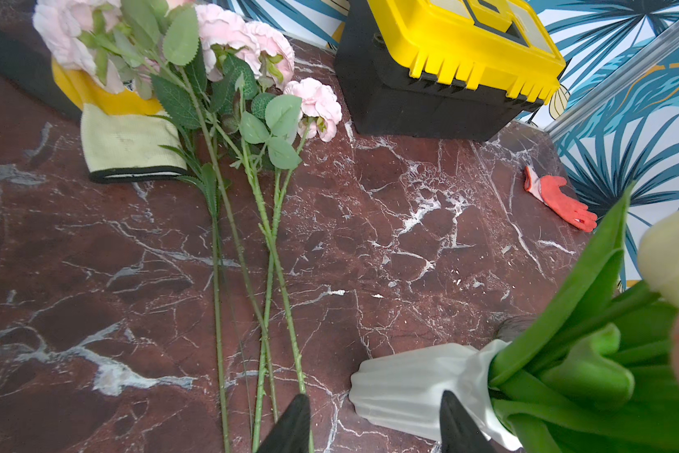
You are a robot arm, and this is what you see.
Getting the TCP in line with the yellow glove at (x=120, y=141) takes 0.242 meters to the left and 0.053 meters up.
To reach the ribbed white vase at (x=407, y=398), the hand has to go right.
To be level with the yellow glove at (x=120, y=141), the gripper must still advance 0.215 meters.
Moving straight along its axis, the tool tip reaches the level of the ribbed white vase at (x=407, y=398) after 0.075 meters.
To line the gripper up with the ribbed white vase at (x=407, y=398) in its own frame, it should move 0.025 meters to the right and 0.102 meters down.
